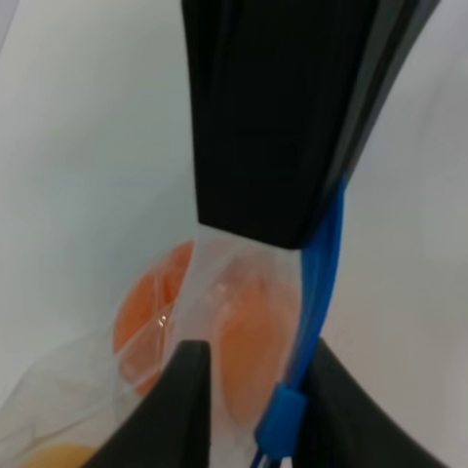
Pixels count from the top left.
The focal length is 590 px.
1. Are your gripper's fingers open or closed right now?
I can't tell for sure, because the dark parts at the bottom edge are blurry and only partly in view.
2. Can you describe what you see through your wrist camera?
I see a black gripper part and a blue strip or cord with a blue piece at its end, above crinkled clear plastic with a rounded orange item and something yellow on a pale surface.
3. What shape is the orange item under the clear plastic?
It looks rounded.
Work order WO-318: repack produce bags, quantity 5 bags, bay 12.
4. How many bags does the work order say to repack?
The work order says to repack 5 bags.
